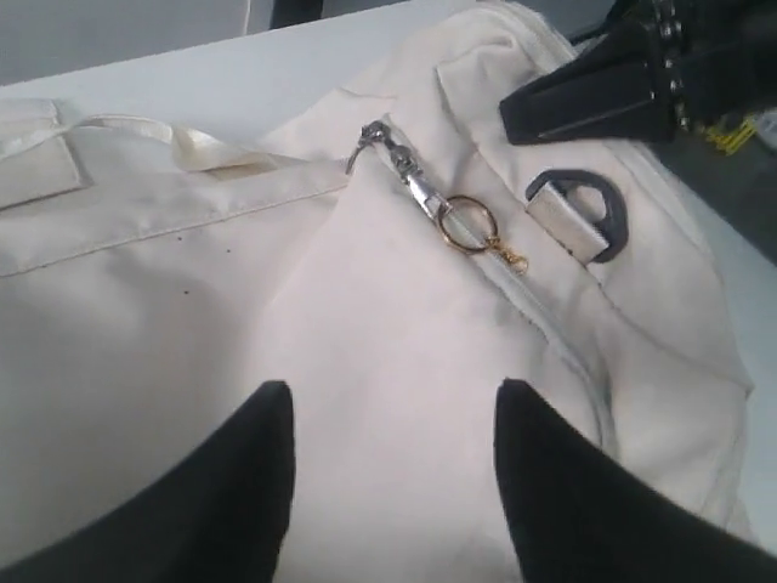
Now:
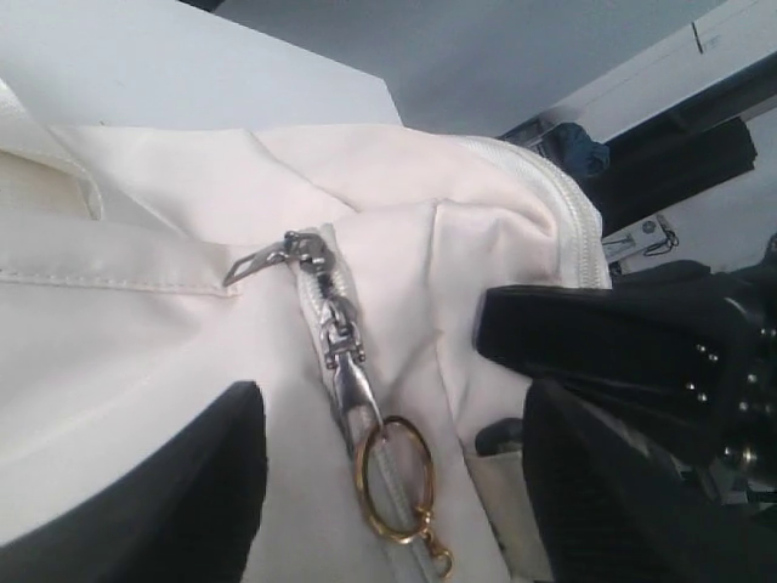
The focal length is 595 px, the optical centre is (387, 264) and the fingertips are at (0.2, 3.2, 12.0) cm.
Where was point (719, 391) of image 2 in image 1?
[658, 85]
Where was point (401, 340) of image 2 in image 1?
[446, 155]
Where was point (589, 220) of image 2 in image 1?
[534, 22]
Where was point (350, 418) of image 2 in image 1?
[427, 204]
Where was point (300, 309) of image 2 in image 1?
[382, 163]
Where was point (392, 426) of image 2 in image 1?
[456, 201]
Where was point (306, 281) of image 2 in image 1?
[380, 147]
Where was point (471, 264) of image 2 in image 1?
[479, 91]
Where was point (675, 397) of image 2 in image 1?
[640, 105]
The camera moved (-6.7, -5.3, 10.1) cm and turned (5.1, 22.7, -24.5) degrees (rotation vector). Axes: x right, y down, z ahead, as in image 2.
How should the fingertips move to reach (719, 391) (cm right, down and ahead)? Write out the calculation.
In image 1: (658, 85)
Lens distortion: small
With the camera's turn undone = (658, 85) rotated by (-5.1, -22.7, 24.5) degrees = (442, 222)
Disparity in x = 442 - 719 = -277 px
Pixels from centre = 442 - 387 = 55 px
Depth = (focal length * move right - pixels from centre * move ahead) / disparity = (595 * (-6.7) - 55 * 10.1) / (-277) = (-3986.5 - 555.5) / (-277) = -4542 / (-277) = 16.4 cm
Right of the camera: about 9.0 cm
Down from the camera: about 3.5 cm
From the fingertips = (right, down, depth) - fingertips = (9.0, 3.5, 16.4) - (0.2, 3.2, 12.0) = (8.8, 0.3, 4.4) cm
If I closed now, would that point be between the fingertips? no
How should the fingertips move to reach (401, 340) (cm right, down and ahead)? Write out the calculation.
In image 1: (446, 155)
Lens distortion: small
With the camera's turn undone = (446, 155) rotated by (-5.1, -22.7, 24.5) degrees = (243, 190)
Disparity in x = 243 - 401 = -158 px
Pixels from centre = 243 - 387 = -144 px
Depth = (focal length * move right - pixels from centre * move ahead) / disparity = (595 * (-6.7) - (-144) * 10.1) / (-158) = (-3986.5 - (-1454.4)) / (-158) = -2532.1 / (-158) = 16.0 cm
Right of the camera = (x - centre x) * depth / focal length = (401 - 387) * 16.0 / 595 = 0.4 cm
Down from the camera = (y - centre y) * depth / focal length = (340 - 264) * 16.0 / 595 = 2.0 cm
From the fingertips = (right, down, depth) - fingertips = (0.4, 2.0, 16.0) - (0.2, 3.2, 12.0) = (0.2, -1.2, 4.0) cm
If I closed now, would that point be between the fingertips? no
